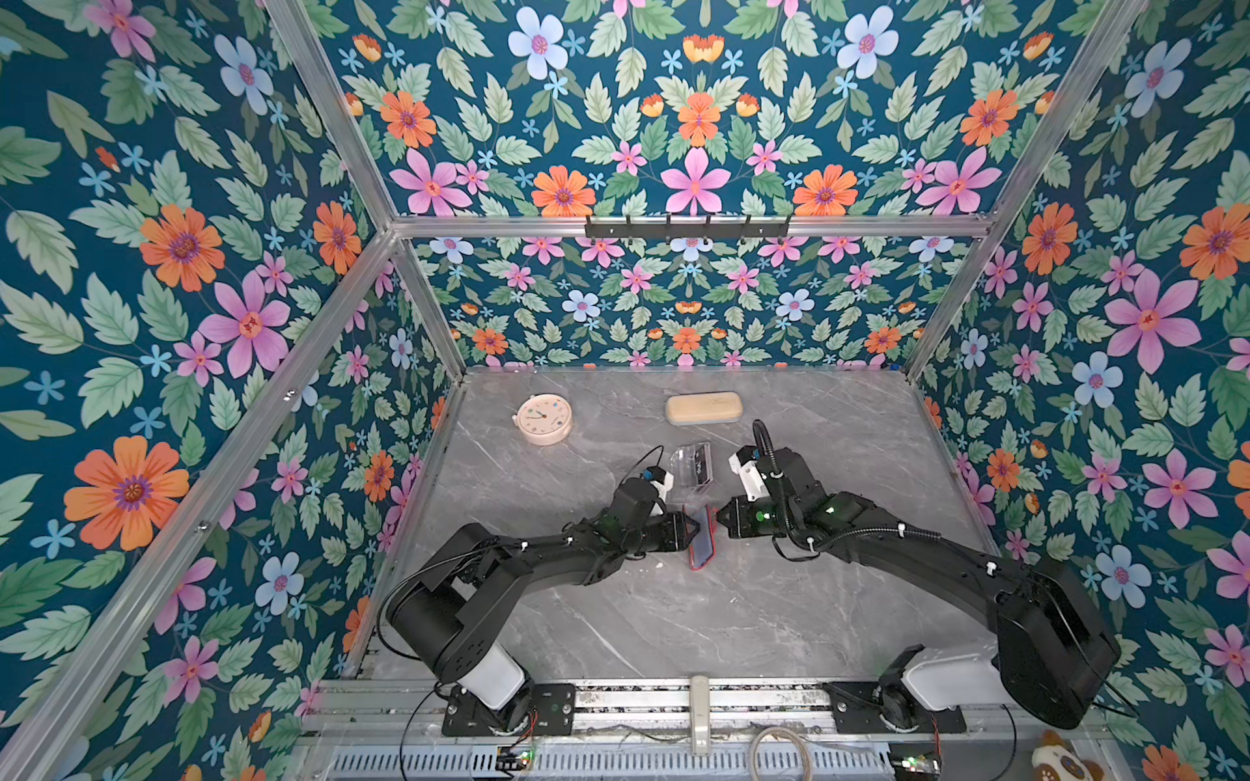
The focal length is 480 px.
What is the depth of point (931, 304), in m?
1.117
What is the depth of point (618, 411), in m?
1.152
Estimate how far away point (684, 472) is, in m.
1.033
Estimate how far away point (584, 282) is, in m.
1.074
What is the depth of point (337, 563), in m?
0.839
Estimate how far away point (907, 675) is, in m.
0.637
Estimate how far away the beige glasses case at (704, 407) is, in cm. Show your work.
Actual span ~ 17.7 cm
Edges: (666, 408), (742, 406)
Span in pixels = sqrt((742 - 666)**2 + (408 - 406)**2) = 76 px
Depth = focal length * actual span / span in pixels = 480 * 17.7 / 76 = 111.8 cm
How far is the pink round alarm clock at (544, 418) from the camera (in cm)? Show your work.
Actual span ~ 12.6 cm
Edges: (531, 440), (558, 395)
Span in pixels = sqrt((558 - 531)**2 + (440 - 395)**2) = 52 px
Depth = focal length * actual span / span in pixels = 480 * 12.6 / 52 = 116.3 cm
